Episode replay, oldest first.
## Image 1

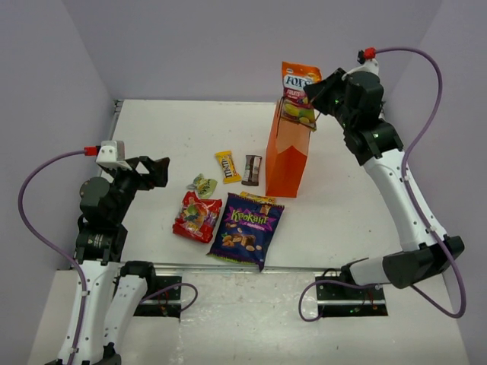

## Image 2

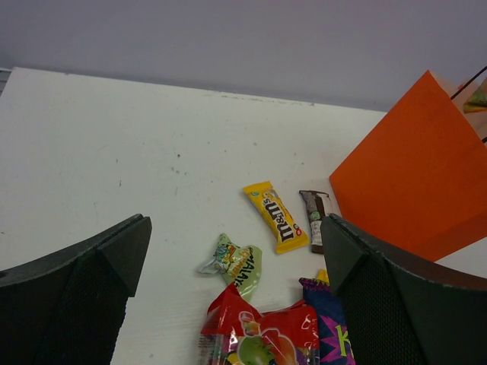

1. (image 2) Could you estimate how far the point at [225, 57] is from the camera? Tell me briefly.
Roughly 643 mm.
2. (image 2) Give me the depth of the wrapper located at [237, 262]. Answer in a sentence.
The wrapper located at [237, 262] sits about 432 mm away.
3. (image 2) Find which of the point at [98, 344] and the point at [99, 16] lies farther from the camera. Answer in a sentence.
I'd go with the point at [99, 16].
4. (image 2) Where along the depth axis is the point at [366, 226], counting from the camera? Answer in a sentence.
I'd estimate 507 mm.
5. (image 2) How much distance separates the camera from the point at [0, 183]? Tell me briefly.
Looks like 433 mm.
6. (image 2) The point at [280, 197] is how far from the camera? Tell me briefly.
561 mm.
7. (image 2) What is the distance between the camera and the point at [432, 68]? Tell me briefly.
Approximately 780 mm.
